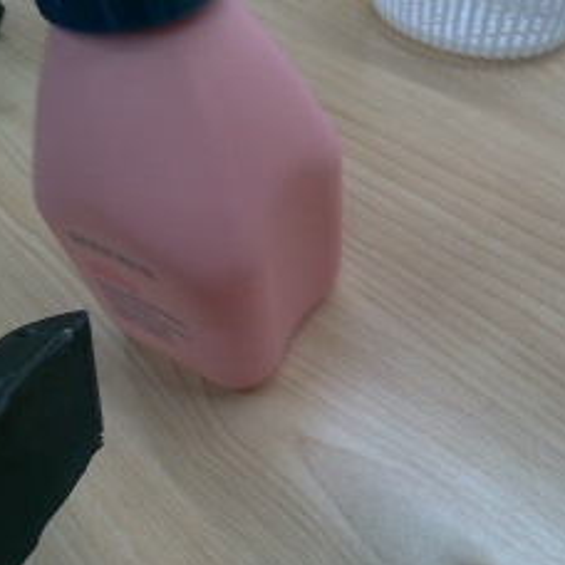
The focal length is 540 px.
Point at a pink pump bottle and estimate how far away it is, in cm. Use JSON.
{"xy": [189, 149], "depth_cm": 11.1}
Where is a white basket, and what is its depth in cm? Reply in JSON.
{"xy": [474, 28], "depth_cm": 26.4}
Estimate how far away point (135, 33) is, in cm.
10.1
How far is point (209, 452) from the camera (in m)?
0.166
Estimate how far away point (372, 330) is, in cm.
18.8
